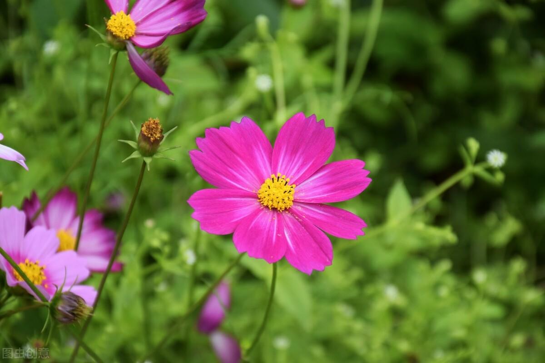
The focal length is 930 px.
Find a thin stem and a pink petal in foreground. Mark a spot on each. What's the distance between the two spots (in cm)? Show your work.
Thin stem: at (97, 149), depth ~ 33.3 cm
Pink petal in foreground: at (334, 183), depth ~ 36.6 cm
Gap across the image ~ 8.8 cm
Depth gap = 36.6 - 33.3 = 3.3 cm
Total distance = sqrt(gap across the image**2 + depth gap**2) = sqrt(8.8**2 + 3.3**2) = 9.4 cm
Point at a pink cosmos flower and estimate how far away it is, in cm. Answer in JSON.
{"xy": [278, 191], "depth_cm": 36.1}
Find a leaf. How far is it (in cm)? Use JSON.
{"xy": [398, 201], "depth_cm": 47.8}
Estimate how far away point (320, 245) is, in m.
0.343
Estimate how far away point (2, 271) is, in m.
0.335
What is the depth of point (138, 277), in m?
0.443
